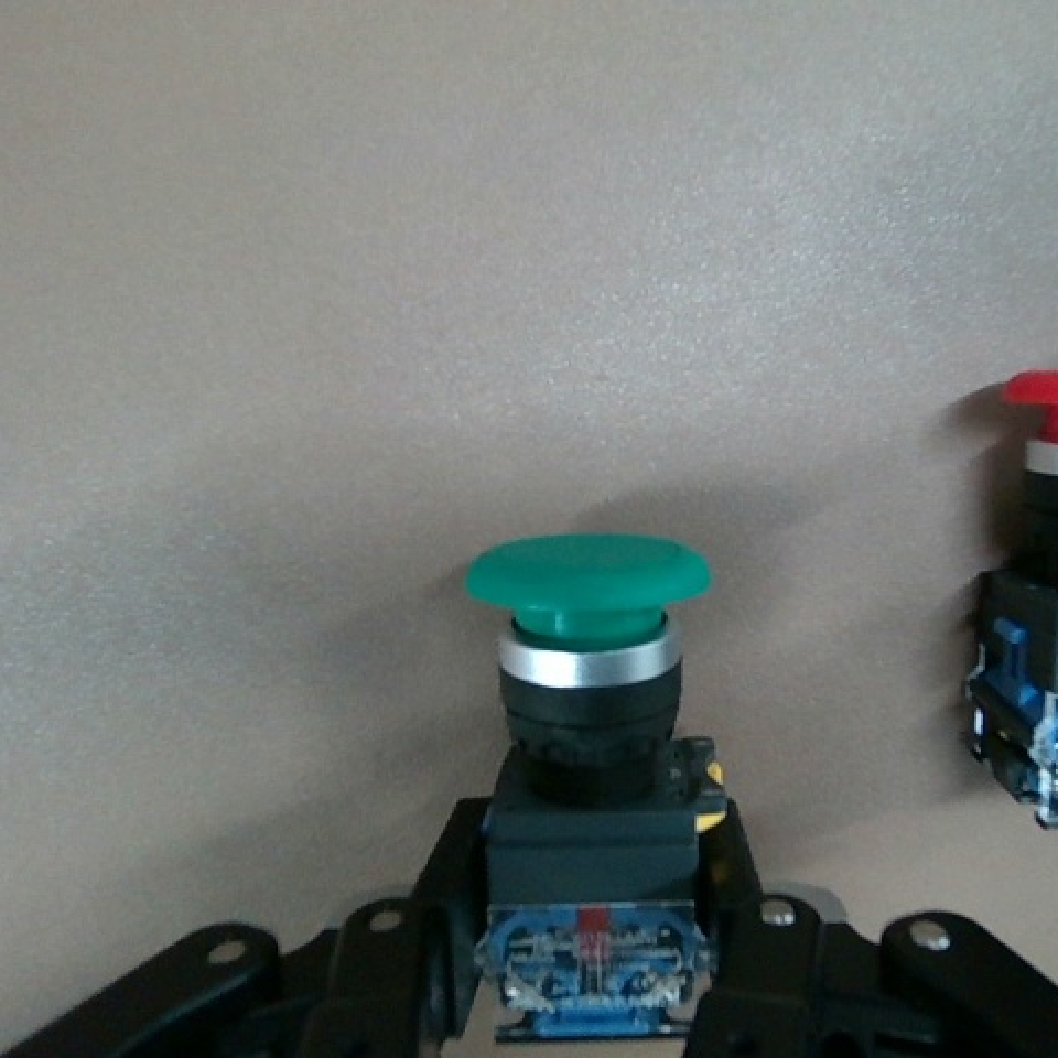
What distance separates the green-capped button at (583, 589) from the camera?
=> 12.1 cm.
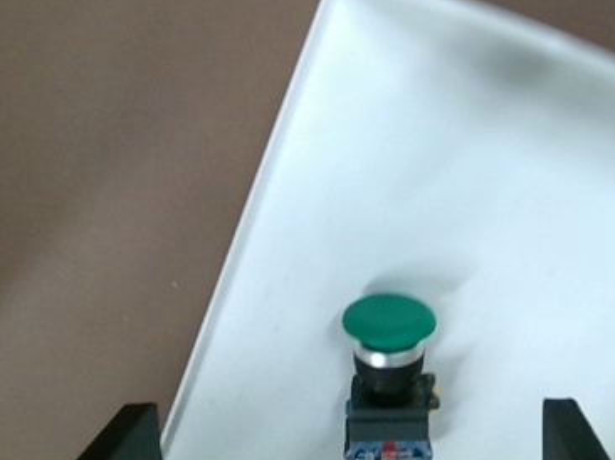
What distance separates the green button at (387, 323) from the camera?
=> 26.1 cm.
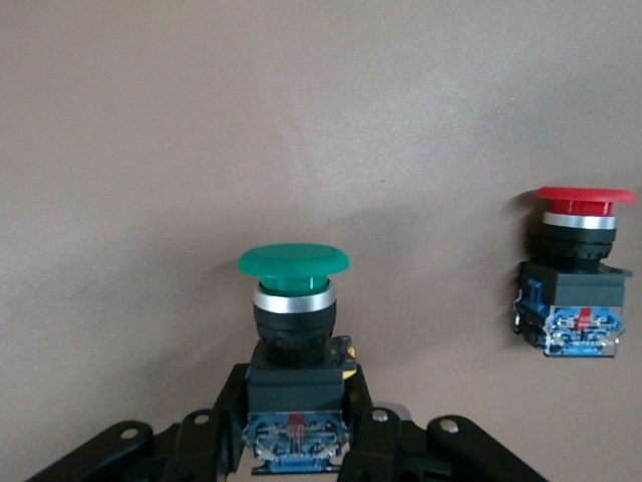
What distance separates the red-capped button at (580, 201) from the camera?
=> 16.7 cm.
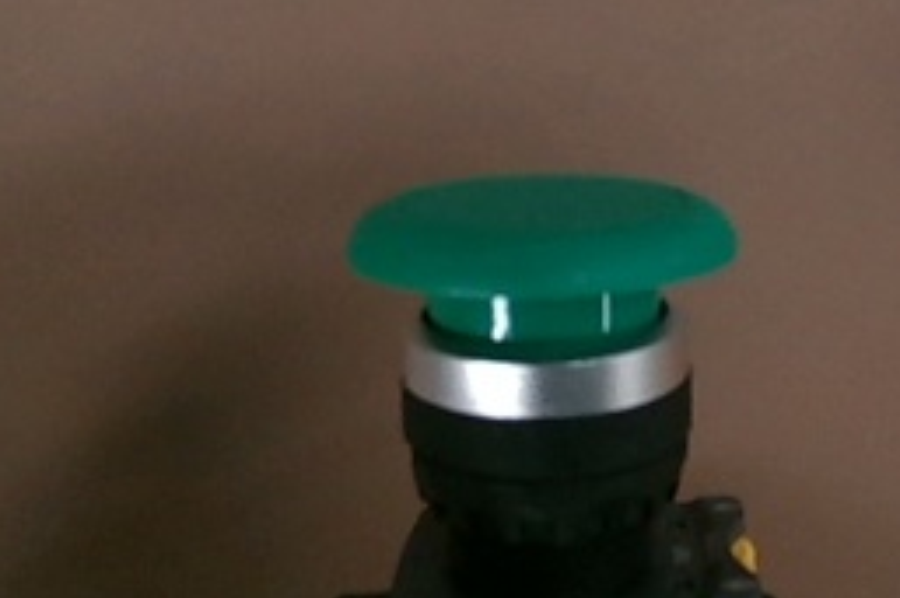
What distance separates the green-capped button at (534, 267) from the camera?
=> 12.1 cm.
